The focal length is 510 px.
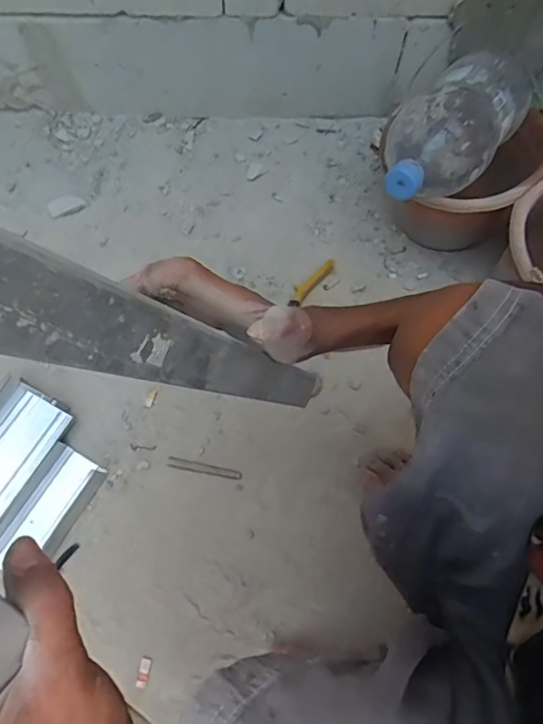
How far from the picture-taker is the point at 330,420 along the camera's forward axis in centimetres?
75.1

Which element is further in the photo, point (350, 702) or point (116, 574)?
point (116, 574)

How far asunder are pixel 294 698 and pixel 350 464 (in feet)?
1.590

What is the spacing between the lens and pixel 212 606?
658mm

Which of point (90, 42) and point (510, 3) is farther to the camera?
point (90, 42)

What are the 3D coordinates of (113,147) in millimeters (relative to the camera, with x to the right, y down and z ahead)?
(-296, -402, 939)

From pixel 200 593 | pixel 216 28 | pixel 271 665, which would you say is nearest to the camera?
pixel 271 665

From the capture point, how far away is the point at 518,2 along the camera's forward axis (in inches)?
27.58

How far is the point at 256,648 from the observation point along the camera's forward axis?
650 millimetres

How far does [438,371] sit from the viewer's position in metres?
0.298

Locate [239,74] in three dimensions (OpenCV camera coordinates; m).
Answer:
(-0.056, -0.511, 0.893)

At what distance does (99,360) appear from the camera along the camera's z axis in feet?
0.696

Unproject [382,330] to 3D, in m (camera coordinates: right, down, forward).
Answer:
(0.092, -0.026, 0.428)

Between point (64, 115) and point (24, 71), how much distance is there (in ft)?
0.312

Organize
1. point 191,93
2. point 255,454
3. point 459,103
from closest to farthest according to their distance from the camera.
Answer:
1. point 459,103
2. point 255,454
3. point 191,93

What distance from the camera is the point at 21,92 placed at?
0.928 metres

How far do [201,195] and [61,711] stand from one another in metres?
0.804

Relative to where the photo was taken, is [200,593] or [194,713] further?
[200,593]

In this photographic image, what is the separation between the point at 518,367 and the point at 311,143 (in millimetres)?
766

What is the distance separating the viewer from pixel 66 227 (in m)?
0.853

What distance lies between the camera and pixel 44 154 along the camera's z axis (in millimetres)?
944

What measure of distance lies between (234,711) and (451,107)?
0.610m

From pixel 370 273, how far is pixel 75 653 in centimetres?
70.9
